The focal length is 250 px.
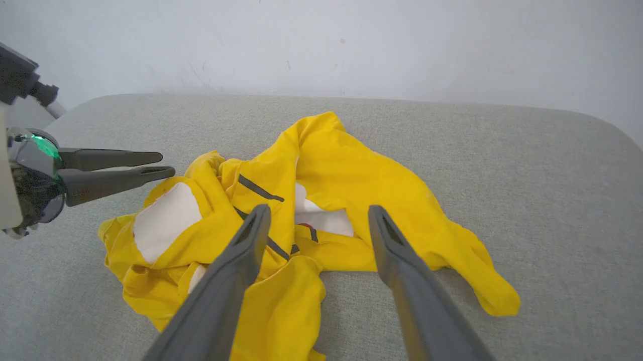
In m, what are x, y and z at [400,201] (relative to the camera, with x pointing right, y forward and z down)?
(0.070, 0.218, 0.019)

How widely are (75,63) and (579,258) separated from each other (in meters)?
1.187

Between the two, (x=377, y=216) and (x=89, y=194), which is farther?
(x=89, y=194)

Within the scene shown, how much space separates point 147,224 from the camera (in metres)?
0.216

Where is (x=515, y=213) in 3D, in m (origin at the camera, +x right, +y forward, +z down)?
(0.193, 0.241, 0.033)

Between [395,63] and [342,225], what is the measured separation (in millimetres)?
399

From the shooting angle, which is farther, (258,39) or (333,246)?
(258,39)

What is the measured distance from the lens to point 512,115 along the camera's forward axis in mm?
360

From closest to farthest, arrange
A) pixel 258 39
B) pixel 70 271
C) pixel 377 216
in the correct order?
pixel 377 216
pixel 70 271
pixel 258 39

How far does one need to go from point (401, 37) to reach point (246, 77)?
36.9cm

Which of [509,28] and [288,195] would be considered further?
[509,28]

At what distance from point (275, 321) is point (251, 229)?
4.71 inches

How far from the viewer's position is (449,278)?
0.677 ft

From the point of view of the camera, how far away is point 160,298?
20.6 centimetres

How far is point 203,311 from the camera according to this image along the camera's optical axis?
6.1cm

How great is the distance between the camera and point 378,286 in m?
0.212

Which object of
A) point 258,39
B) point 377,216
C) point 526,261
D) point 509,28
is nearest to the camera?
point 377,216

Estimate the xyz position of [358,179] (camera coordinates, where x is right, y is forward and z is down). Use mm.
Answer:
(40, 255, 0)

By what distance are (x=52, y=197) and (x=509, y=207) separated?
39.6 cm

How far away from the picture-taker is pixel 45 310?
241 millimetres

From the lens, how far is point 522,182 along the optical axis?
10.50 inches

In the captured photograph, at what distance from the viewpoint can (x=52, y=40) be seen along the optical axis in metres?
0.674

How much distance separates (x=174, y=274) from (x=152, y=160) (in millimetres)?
131
